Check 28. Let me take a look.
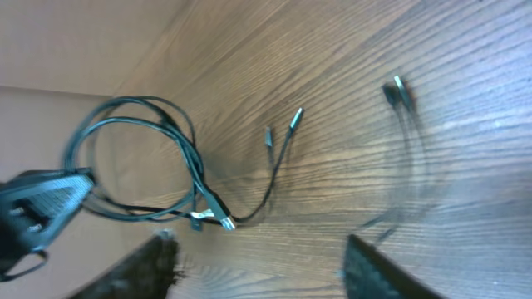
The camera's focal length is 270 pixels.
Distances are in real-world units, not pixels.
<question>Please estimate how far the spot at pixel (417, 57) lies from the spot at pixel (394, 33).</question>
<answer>0.036m</answer>
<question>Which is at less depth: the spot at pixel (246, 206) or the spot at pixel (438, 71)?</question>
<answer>The spot at pixel (438, 71)</answer>
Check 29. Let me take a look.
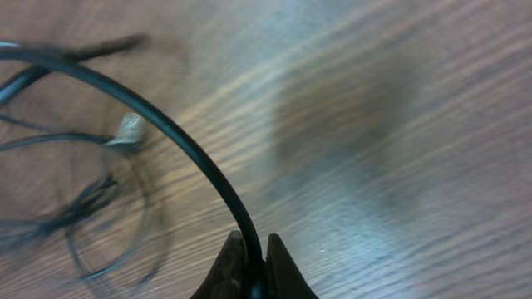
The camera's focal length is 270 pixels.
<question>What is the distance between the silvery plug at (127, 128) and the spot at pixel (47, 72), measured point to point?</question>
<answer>0.075m</answer>
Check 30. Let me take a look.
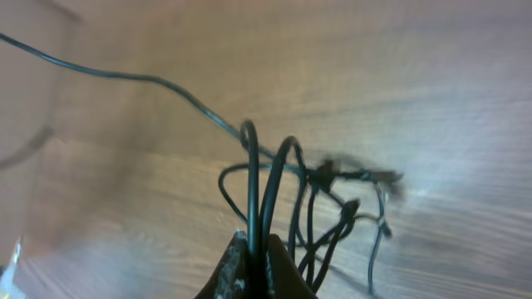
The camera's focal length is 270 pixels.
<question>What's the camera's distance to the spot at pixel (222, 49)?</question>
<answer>0.472m</answer>
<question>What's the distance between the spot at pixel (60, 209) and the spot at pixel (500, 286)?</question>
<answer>0.866m</answer>
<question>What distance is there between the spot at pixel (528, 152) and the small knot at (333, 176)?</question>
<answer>0.190m</answer>
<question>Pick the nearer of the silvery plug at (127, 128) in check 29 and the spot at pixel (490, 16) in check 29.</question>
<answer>The spot at pixel (490, 16) in check 29</answer>
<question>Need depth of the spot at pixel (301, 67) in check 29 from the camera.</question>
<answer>0.171m</answer>
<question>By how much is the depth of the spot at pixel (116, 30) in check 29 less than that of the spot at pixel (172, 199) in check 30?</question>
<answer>0.303m</answer>
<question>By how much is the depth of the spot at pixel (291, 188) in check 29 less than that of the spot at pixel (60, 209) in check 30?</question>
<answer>0.492m</answer>
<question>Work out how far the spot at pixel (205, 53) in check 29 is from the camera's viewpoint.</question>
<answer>0.180m</answer>
